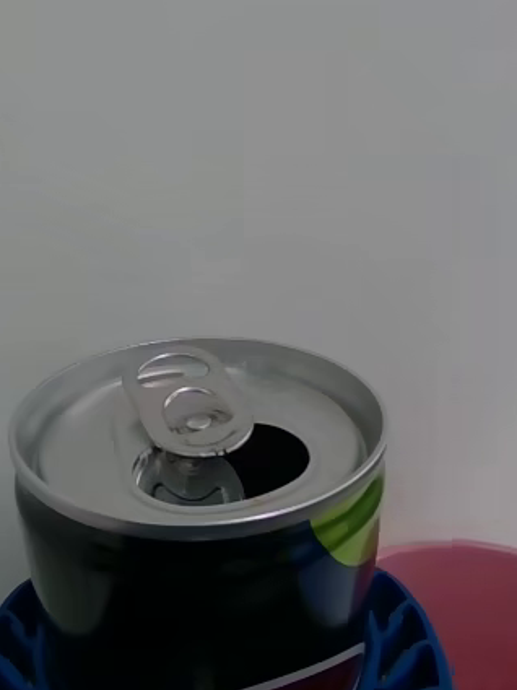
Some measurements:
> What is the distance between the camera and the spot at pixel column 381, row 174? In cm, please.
23.5 cm
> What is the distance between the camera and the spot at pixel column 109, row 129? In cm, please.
16.5 cm
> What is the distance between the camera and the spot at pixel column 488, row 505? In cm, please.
37.3 cm
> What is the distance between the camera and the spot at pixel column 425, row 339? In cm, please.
28.3 cm
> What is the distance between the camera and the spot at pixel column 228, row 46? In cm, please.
18.0 cm
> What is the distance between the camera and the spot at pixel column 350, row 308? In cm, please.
24.6 cm
